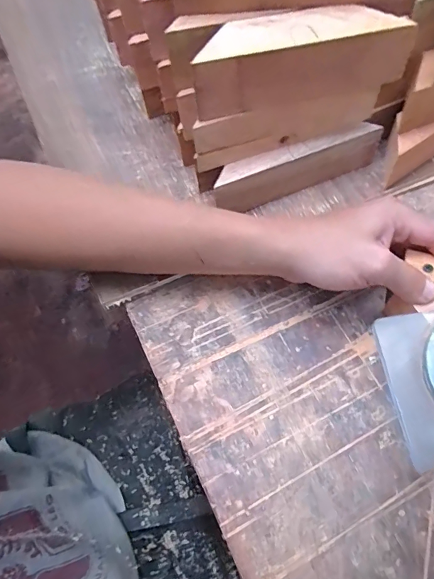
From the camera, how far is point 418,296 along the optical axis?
0.264m

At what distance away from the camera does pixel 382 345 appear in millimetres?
256

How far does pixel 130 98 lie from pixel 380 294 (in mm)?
318

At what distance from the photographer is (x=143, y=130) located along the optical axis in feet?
1.374

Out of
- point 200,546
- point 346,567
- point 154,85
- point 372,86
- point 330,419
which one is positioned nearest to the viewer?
point 346,567

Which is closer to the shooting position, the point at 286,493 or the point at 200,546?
the point at 286,493

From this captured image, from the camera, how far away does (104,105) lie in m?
0.440

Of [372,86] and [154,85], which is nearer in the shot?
[372,86]

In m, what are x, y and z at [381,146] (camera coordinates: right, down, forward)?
(0.164, -0.140, 0.385)

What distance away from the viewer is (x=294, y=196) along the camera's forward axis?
36.5cm

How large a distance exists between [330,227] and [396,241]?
0.179 ft

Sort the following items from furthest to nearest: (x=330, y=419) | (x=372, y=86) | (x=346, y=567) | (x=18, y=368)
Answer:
(x=18, y=368) → (x=372, y=86) → (x=330, y=419) → (x=346, y=567)

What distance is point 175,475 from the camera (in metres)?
0.516

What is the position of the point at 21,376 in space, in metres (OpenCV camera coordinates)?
(-0.619, 0.291, 1.359)

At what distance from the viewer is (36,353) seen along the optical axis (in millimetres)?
1368

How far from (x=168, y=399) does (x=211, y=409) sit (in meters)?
0.033

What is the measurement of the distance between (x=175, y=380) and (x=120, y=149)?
233 millimetres

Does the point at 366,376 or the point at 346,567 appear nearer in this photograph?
the point at 346,567

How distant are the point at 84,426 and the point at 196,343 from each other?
0.334 meters

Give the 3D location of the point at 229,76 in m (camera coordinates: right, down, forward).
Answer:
(0.011, -0.136, 0.272)

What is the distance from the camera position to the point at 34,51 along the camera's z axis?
0.491 m

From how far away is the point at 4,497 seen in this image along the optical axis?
34.6 centimetres

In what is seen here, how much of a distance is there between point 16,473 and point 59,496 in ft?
0.158
